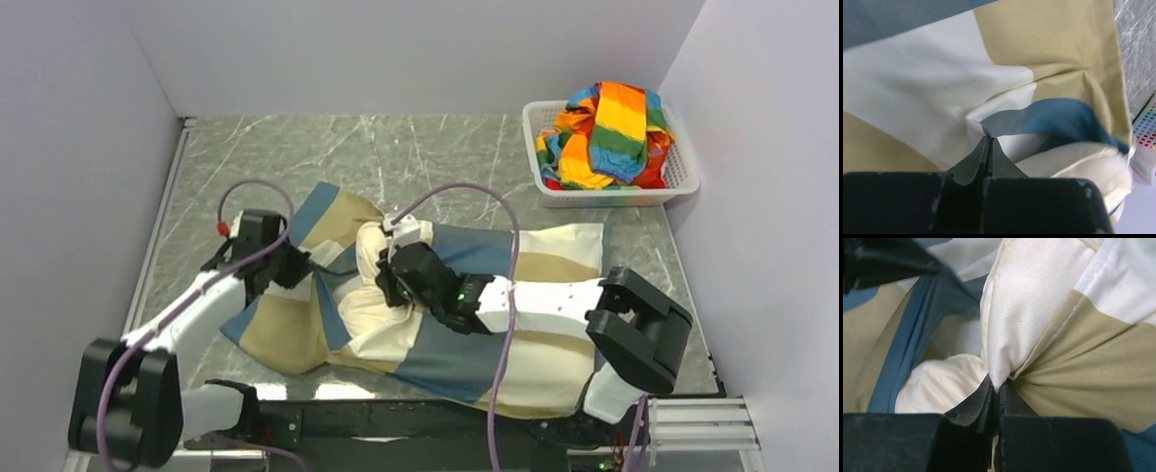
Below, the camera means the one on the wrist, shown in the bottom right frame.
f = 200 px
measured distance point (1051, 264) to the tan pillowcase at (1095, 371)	2.5 in
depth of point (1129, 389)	4.1 in
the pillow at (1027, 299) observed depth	4.4 in
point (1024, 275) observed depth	4.5 in
